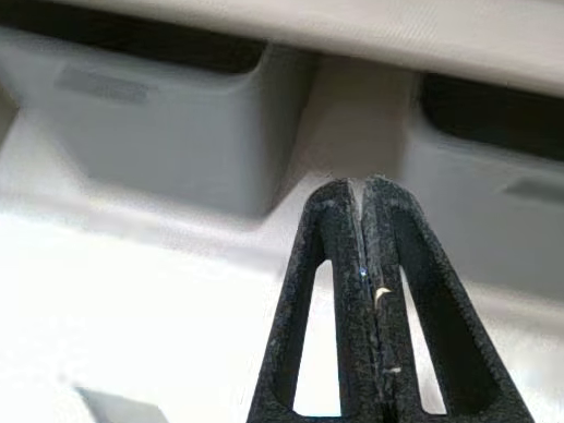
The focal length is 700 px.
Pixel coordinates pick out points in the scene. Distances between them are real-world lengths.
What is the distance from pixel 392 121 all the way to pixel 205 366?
0.363 m

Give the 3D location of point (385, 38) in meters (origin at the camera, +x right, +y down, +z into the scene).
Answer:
(0.060, -0.102, 0.419)

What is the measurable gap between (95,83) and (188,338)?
13.08 inches

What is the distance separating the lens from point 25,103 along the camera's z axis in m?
0.661

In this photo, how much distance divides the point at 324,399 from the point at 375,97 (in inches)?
14.42

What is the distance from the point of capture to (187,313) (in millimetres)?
811

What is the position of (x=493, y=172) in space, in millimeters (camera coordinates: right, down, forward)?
(158, -29, 529)

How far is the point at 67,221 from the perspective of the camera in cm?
85.2

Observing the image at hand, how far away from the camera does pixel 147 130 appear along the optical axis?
64.2 cm

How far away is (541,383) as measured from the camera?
0.768 m

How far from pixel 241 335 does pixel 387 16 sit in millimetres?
471

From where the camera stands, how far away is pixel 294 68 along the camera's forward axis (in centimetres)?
68.6

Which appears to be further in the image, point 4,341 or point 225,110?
point 4,341

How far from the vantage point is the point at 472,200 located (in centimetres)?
57.8

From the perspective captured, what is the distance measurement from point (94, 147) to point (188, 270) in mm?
192

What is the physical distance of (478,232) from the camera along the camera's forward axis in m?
0.638

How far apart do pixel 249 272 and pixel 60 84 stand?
1.062ft

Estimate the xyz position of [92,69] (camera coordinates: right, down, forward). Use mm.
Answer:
(-152, -113, 565)

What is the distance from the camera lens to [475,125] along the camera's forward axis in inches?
29.04
